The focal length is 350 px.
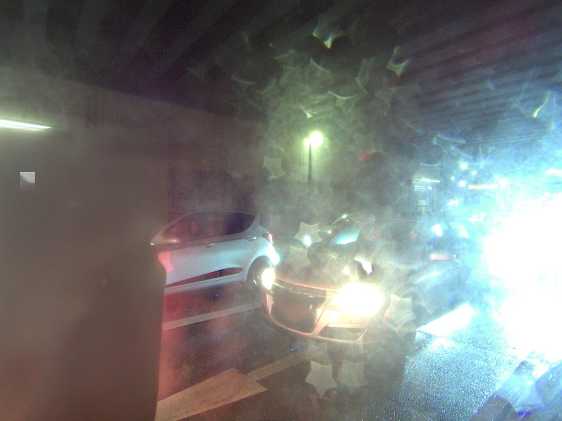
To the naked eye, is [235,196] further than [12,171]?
Yes

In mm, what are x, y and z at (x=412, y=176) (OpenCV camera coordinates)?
(8967, -2255, 24122)

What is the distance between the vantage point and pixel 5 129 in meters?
8.49

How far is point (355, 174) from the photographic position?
19378mm

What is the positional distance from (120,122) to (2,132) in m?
2.99

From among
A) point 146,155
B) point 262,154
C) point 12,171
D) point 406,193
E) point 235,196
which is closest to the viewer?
point 12,171

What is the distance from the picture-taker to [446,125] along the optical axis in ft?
54.7

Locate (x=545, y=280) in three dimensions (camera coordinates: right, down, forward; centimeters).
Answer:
(560, 143, 761)

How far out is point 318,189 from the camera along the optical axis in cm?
1711

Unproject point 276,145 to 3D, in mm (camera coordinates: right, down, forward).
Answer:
(-195, -2729, 15112)

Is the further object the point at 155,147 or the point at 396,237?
the point at 155,147

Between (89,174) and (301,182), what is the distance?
30.1ft

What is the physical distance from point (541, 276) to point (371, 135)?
495 inches

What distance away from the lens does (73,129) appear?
31.5ft

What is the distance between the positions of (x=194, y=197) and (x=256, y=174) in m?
3.04

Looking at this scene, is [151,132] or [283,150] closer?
[151,132]

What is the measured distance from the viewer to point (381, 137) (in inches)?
809

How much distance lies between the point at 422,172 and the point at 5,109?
2369 cm

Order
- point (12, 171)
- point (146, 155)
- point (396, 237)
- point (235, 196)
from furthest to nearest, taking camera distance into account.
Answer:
point (235, 196)
point (146, 155)
point (12, 171)
point (396, 237)

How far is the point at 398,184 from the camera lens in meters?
22.8

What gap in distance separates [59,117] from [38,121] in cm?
53

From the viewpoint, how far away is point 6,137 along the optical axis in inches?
334

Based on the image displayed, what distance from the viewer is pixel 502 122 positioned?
1617cm
